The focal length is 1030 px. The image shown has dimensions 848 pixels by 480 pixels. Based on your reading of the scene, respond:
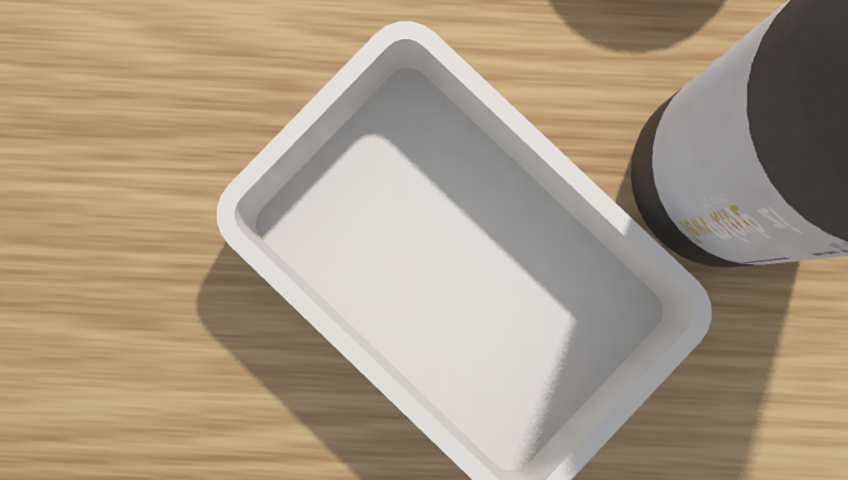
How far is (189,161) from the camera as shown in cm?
41.8

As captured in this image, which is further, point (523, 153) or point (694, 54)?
point (694, 54)

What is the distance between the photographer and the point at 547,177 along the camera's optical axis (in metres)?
0.390

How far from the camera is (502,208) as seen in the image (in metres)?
0.414

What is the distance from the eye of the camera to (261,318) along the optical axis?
414 millimetres

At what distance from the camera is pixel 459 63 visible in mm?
370

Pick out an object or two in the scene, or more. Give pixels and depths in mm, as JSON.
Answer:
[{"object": "tray", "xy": [463, 262], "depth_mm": 412}]

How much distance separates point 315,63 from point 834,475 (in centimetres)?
26.6

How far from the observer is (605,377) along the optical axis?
0.410 meters

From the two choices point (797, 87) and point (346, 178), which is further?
point (346, 178)

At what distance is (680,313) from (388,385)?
0.112 meters

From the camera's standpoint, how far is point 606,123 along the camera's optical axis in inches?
16.48

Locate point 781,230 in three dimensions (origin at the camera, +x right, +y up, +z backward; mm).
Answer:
(100, 3, -289)

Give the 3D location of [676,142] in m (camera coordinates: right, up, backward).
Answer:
(0.084, 0.032, -0.342)

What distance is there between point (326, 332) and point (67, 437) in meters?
0.127

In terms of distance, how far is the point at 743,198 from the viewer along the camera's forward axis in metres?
0.293

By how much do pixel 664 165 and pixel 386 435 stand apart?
15.3 centimetres
